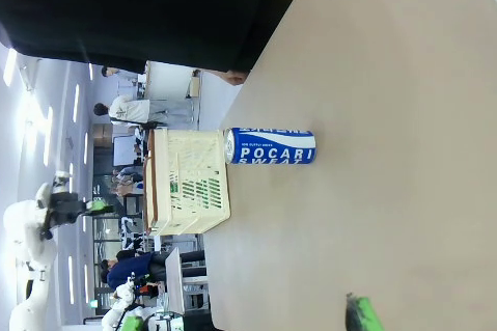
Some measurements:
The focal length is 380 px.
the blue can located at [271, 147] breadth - 5 centimetres
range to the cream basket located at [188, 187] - 95 centimetres
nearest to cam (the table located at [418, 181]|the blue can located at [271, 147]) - the table
